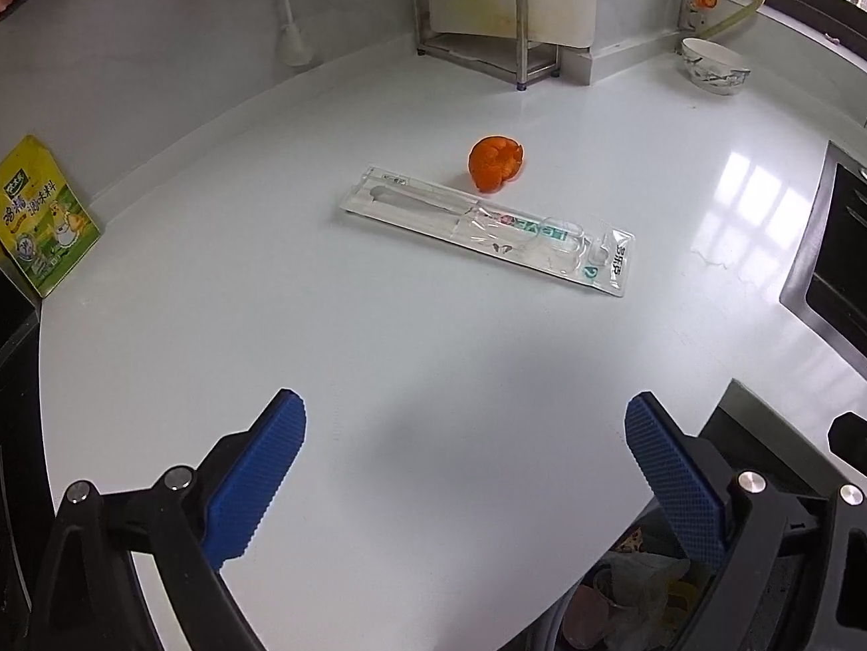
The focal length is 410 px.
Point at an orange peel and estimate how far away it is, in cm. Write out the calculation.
Pixel: (496, 162)
Opposite edges: (479, 141), (509, 179)
Span in pixels = √((509 - 479)² + (179 - 141)²) = 48 px
Actual span ≈ 4.1 cm
Depth = focal length × actual span / span in pixels = 410 × 4.1 / 48 = 35.0 cm
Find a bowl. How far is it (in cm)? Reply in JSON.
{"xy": [714, 66], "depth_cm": 44.0}
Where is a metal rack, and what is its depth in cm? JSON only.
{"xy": [522, 28], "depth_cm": 40.7}
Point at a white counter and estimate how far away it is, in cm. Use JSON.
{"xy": [400, 367], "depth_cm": 24.7}
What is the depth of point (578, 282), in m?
0.280
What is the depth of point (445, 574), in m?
0.170
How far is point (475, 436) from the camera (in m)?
0.218
